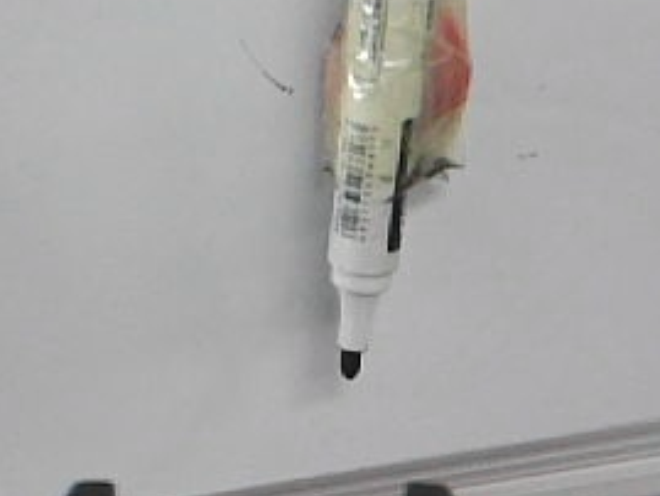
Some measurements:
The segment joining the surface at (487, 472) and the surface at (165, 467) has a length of 75 mm.
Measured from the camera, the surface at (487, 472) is 286 mm away.
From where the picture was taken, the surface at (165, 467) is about 281 mm away.
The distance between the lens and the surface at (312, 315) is 270 mm.
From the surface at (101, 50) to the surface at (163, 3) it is 16 mm.
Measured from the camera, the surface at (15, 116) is 253 mm away.
